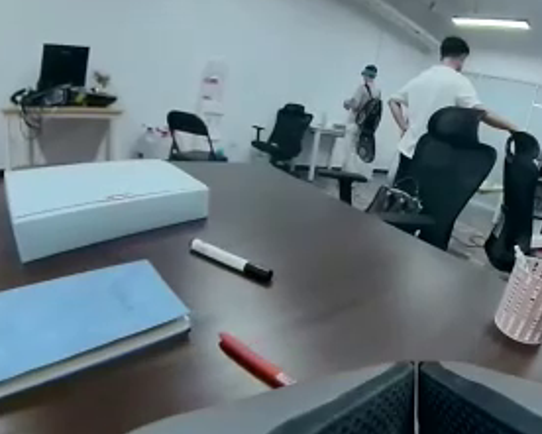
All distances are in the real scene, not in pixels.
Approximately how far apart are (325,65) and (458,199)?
3.859 meters

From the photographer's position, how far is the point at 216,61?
3.552 metres

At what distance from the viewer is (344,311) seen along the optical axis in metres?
0.364

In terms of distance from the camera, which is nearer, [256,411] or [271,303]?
[256,411]

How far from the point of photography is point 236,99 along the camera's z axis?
3.821 m

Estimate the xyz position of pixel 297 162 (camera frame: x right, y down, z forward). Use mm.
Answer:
(351, -782, 4337)

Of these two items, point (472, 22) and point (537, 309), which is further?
point (472, 22)

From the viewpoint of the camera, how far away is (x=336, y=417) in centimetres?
6.6

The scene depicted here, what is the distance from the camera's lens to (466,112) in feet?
3.307

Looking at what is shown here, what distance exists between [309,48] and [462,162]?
366.6cm

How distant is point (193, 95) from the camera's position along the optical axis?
3591 millimetres

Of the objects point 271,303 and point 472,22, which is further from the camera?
point 472,22

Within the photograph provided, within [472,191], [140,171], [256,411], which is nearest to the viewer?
[256,411]

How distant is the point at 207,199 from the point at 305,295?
0.301 metres

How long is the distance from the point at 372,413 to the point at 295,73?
444.1 cm

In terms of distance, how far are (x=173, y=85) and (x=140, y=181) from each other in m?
3.313

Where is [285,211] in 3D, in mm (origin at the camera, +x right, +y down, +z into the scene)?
(32, -13, 702)

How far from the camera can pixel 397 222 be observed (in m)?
0.810

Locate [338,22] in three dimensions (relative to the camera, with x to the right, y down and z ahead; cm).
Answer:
(76.3, -288.6, 396.5)

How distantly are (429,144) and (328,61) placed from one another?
11.582 feet

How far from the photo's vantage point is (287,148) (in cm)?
399.8

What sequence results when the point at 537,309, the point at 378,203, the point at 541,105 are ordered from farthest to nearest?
the point at 541,105 → the point at 378,203 → the point at 537,309

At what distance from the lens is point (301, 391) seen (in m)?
0.083
